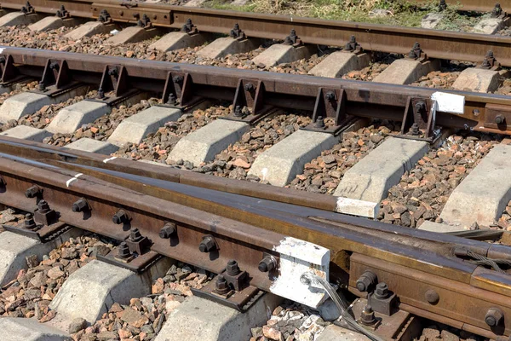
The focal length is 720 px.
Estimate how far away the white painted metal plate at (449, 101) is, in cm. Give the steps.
Edges: (430, 99), (464, 104)
Actual size ≈ 27.6 cm
Size in the image = √((464 - 430)² + (104 - 99)²) = 34 px
Depth = focal length · actual size / size in the image = 720 · 27.6 / 34 = 584.5 cm
